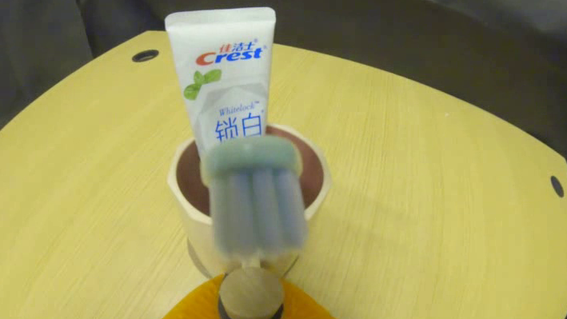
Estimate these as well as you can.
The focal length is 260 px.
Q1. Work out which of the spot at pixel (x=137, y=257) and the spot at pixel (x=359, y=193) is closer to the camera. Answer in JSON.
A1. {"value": "spot at pixel (x=137, y=257)"}

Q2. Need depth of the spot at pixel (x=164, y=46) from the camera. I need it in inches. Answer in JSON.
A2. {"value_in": 20.2}

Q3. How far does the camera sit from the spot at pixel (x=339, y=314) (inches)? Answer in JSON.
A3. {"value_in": 7.4}

